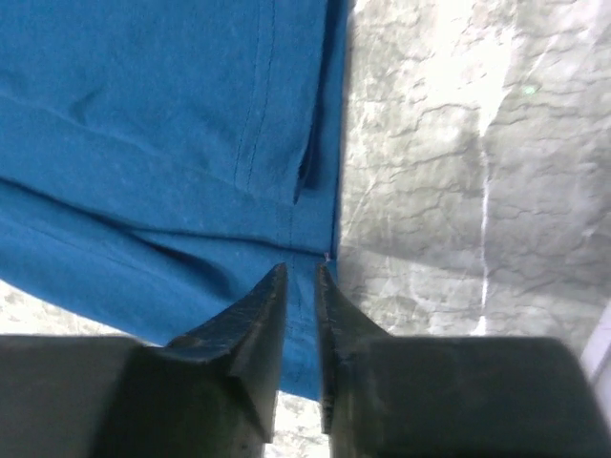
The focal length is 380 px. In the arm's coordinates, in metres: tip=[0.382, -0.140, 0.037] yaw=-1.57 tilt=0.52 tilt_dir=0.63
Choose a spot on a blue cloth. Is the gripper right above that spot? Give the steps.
Blue cloth: at (170, 129)
Spot straight below the gripper: (317, 247)
Offset right in the picture ≈ -0.059 m
Offset up in the picture ≈ 0.051 m
Picture right, in the arm's axes = (cos(yaw), sin(yaw)) = (cos(-1.57), sin(-1.57)) = (0.001, -1.000)
Picture up, in the arm's axes = (-sin(yaw), cos(yaw)) = (1.000, 0.001)
Move = offset right × picture right + offset up × picture up = -0.059 × (0.001, -1.000) + 0.051 × (1.000, 0.001) = (0.051, 0.059) m
Target = tip + move = (0.382, -0.140) + (0.051, 0.059) = (0.433, -0.081) m
Distance to move = √(0.051² + 0.059²) = 0.078 m
Lined up (within 0.02 m)? 0.078 ≥ 0.02, so no
